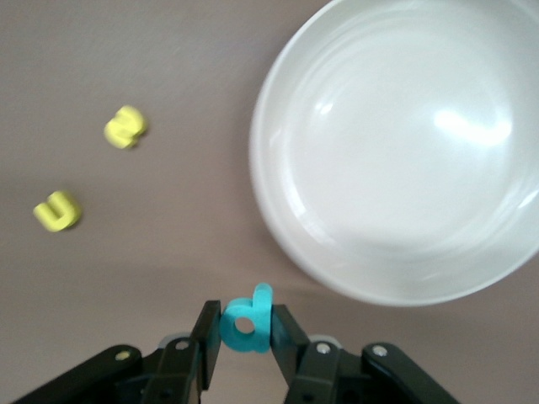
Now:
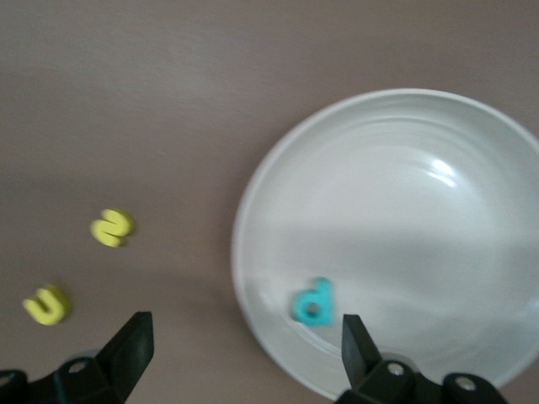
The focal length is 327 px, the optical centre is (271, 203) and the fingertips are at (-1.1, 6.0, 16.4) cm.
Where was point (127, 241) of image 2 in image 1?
[141, 142]
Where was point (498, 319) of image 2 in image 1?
[501, 216]
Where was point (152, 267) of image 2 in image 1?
[166, 170]
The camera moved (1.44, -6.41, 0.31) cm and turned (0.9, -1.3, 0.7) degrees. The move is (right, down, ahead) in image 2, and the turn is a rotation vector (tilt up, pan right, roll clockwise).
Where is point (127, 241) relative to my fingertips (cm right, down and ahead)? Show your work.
In image 1: (141, 142)
Lens distortion: small
Without the rotation = (141, 142) rotated by (-0.9, 1.3, -0.7) degrees = (149, 149)
Parallax in y = 149 - 241 = -92 px
Pixels from centre = 149 - 203 = -54 px
Depth = (focal length * move down - pixels from centre * move ahead) / parallax = (327 * (-6.41) - (-54) * 0.31) / (-92) = (-2096.07 - (-16.74)) / (-92) = -2079.33 / (-92) = 22.6 cm
Right of the camera = (x - centre x) * depth / focal length = (127 - 271) * 22.6 / 327 = -10.0 cm
Down from the camera = (y - centre y) * depth / focal length = (241 - 203) * 22.6 / 327 = 2.6 cm
From the fingertips = (right, down, depth) - fingertips = (-10.0, 2.6, 22.6) - (-1.1, 6.0, 16.4) = (-8.9, -3.4, 6.2) cm
Between the fingers? no
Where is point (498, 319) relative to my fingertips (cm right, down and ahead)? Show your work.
In image 1: (501, 216)
Lens distortion: small
Without the rotation = (501, 216) rotated by (-0.9, 1.3, -0.7) degrees = (513, 218)
Parallax in y = 218 - 319 = -101 px
Pixels from centre = 218 - 203 = 15 px
Depth = (focal length * move down - pixels from centre * move ahead) / parallax = (327 * (-6.41) - 15 * 0.31) / (-101) = (-2096.07 - 4.65) / (-101) = -2100.72 / (-101) = 20.8 cm
Right of the camera ~ 14.6 cm
Down from the camera ~ 7.5 cm
From the fingertips = (right, down, depth) - fingertips = (14.6, 7.5, 20.8) - (-1.1, 6.0, 16.4) = (15.7, 1.5, 4.4) cm
Between the fingers? no
